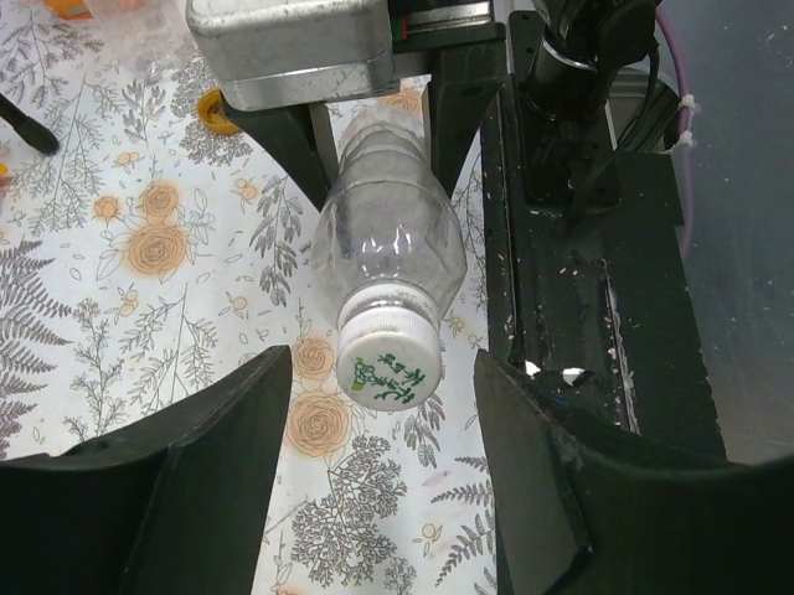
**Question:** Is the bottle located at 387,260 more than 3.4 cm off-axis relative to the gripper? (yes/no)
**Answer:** No.

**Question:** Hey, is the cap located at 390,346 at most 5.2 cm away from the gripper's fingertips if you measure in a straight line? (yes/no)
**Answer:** Yes.

